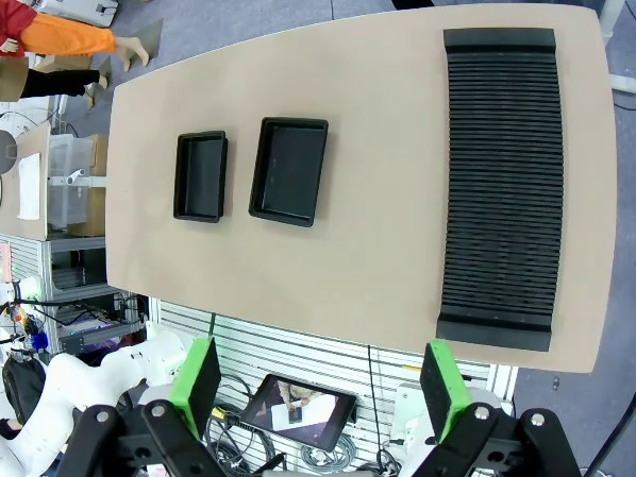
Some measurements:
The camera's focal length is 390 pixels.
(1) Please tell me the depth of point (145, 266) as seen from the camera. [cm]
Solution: 92 cm
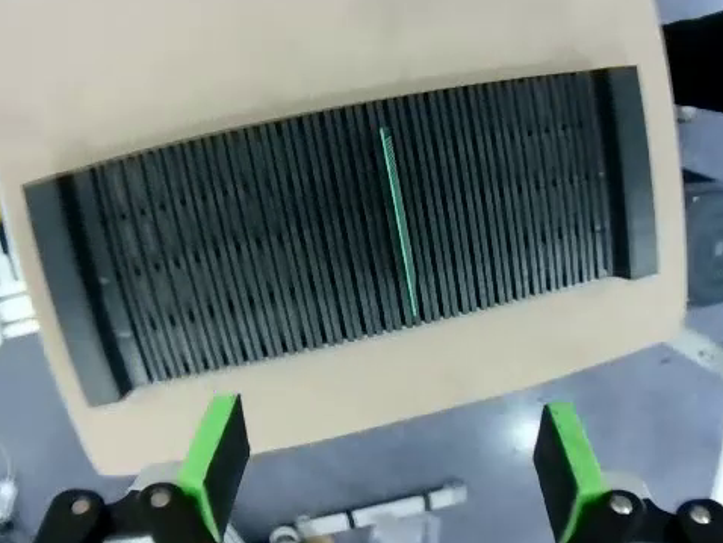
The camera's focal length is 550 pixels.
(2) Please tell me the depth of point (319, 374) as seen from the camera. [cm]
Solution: 45 cm
